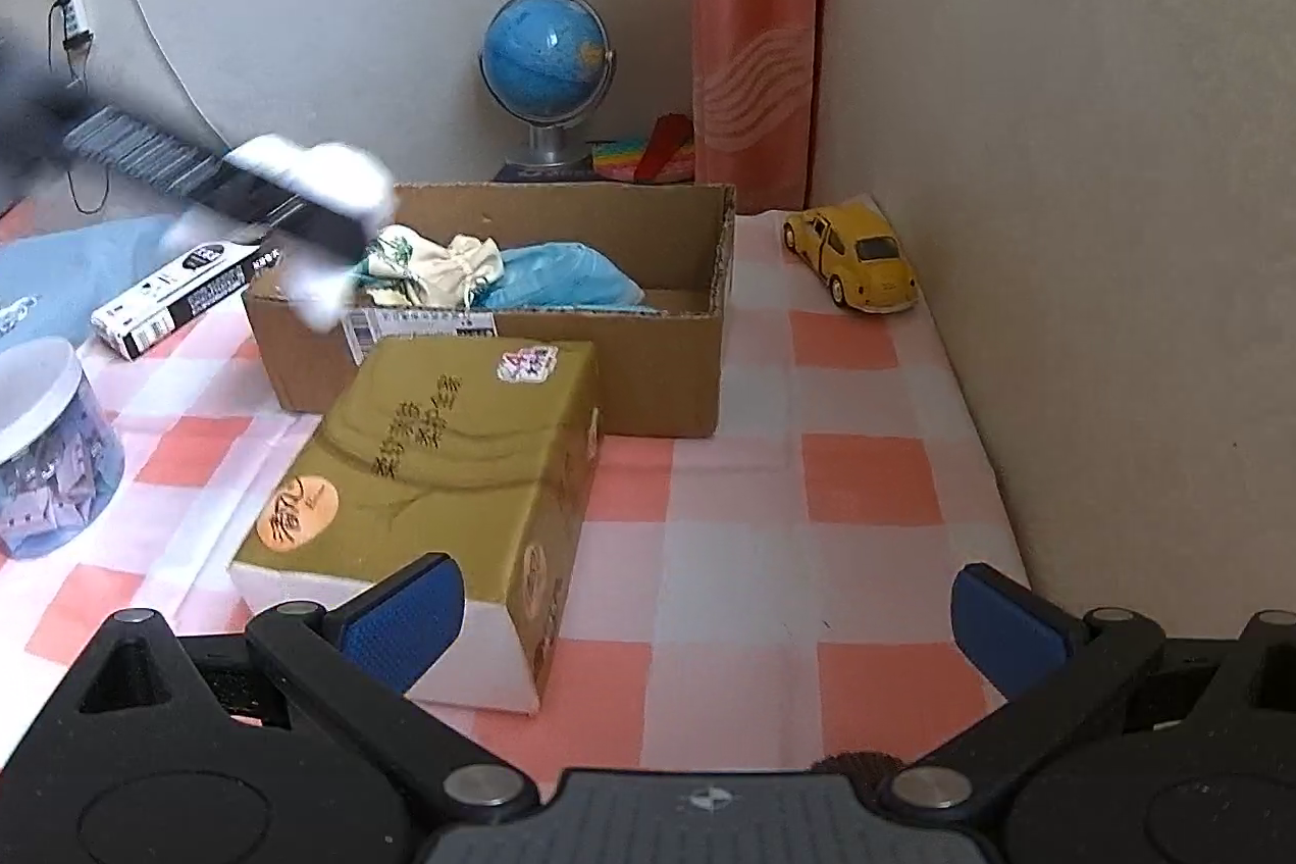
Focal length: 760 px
(1) I'm about to grab the yellow toy car @ (x=846, y=244). How wide is it? [millimetres] Number only.
Solution: 51
(2) the blue cloth @ (x=70, y=272) or the globe @ (x=546, y=55) nearer to camera
Solution: blue cloth
